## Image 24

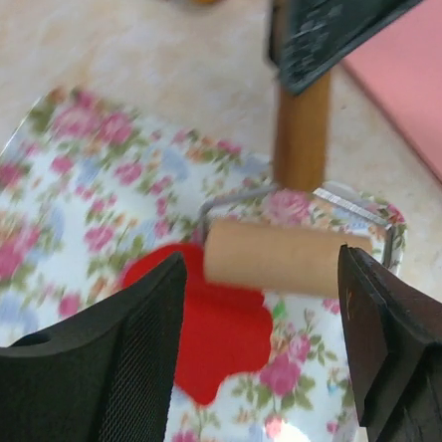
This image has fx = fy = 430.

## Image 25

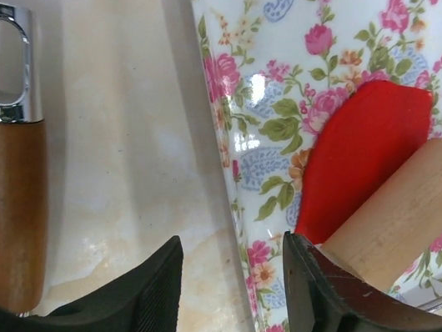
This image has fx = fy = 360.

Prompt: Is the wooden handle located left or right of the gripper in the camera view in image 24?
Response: right

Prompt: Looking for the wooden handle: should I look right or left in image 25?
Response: left

